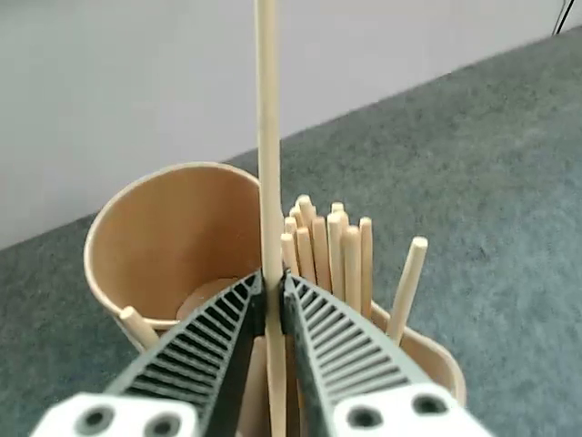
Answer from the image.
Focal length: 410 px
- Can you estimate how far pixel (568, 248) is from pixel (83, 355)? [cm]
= 40.0
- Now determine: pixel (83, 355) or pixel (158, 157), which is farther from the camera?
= pixel (158, 157)
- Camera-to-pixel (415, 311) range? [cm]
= 31.6
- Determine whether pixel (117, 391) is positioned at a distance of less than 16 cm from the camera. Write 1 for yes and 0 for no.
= 1
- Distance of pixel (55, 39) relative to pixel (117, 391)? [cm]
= 33.2
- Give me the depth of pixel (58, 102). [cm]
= 35.3
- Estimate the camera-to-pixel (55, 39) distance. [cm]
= 32.1
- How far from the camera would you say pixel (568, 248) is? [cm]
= 33.5
